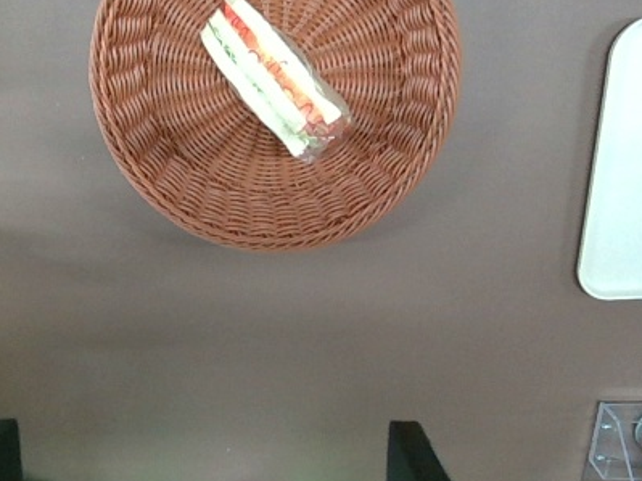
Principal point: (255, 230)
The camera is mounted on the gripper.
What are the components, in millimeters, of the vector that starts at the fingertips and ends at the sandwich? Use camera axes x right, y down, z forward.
23, -162, 286
